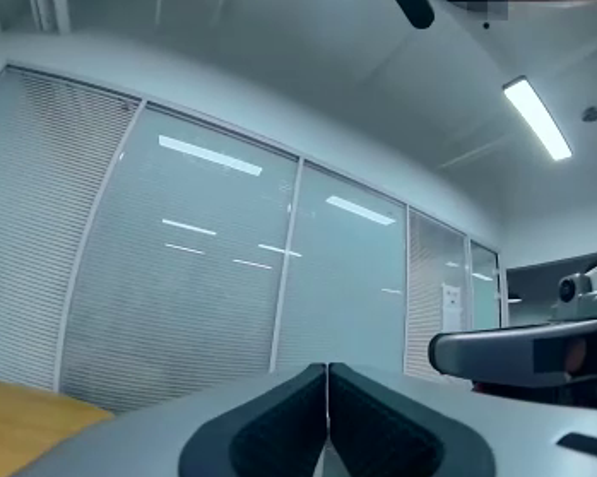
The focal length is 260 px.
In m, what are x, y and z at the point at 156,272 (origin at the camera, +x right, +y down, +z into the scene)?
(-0.728, 0.172, 1.250)

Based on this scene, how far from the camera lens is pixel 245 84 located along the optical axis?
172.8 centimetres

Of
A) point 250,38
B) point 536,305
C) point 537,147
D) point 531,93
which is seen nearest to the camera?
point 531,93

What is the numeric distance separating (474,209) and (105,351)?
3781 mm

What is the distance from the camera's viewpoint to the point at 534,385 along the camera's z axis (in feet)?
0.32

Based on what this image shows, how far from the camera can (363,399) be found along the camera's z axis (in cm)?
8.3

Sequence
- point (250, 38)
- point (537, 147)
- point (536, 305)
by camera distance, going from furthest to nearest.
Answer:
1. point (536, 305)
2. point (537, 147)
3. point (250, 38)

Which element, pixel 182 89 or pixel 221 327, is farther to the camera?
pixel 182 89

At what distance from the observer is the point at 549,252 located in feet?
7.96

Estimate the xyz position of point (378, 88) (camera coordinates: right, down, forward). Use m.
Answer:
(0.785, -1.536, 2.324)

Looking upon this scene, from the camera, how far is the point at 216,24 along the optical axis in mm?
1715

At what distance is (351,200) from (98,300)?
5.598 ft

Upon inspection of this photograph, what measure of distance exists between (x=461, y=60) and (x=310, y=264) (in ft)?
7.48

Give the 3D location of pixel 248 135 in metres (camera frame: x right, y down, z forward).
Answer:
(-0.330, -0.667, 1.623)

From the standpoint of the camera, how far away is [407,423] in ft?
0.20

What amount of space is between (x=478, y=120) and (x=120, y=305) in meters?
3.54

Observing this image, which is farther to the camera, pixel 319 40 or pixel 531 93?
pixel 319 40

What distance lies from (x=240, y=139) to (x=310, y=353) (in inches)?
55.87

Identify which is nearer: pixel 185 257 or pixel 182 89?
pixel 185 257

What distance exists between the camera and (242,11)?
179.4 cm

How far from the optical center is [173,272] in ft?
4.22

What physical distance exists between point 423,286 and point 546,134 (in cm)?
171.8

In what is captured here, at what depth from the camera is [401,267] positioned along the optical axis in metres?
1.99
